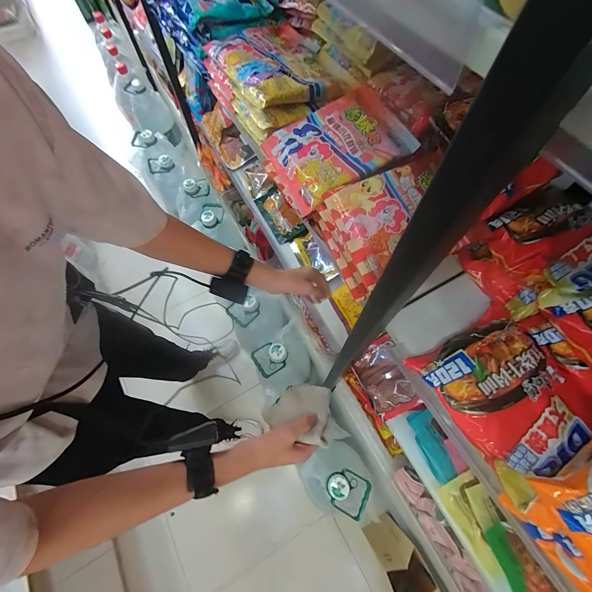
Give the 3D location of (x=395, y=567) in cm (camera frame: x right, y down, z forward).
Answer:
(29.8, 81.3, 85.4)

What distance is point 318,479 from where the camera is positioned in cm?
88.4

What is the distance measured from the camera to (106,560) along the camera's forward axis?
3.336ft

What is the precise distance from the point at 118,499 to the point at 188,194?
1.298 meters

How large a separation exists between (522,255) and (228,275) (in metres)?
0.437

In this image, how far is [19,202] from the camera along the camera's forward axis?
25.8 centimetres

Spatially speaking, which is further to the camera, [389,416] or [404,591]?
[404,591]

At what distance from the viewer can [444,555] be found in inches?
28.98

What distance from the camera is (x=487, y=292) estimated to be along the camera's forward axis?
0.411 meters

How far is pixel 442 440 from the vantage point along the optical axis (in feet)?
1.845

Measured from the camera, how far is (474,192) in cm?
17.9

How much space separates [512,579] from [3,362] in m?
0.822

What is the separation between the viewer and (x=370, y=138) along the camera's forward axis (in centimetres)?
37.8

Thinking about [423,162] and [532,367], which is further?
[423,162]

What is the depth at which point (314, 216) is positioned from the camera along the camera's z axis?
1.401 ft

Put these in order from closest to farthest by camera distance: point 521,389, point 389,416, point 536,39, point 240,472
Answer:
point 536,39 → point 521,389 → point 240,472 → point 389,416

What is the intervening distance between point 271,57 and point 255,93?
4.38 inches

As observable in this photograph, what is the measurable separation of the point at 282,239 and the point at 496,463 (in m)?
0.674

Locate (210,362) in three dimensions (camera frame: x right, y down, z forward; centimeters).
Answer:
(-39.6, 30.9, 132.7)

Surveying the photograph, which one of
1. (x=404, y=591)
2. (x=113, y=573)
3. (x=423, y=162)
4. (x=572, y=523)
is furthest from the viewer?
(x=113, y=573)

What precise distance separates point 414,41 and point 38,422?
65.1cm

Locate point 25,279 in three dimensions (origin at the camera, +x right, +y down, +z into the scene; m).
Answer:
(-0.266, -0.016, 0.280)

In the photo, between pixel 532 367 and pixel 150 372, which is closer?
pixel 532 367
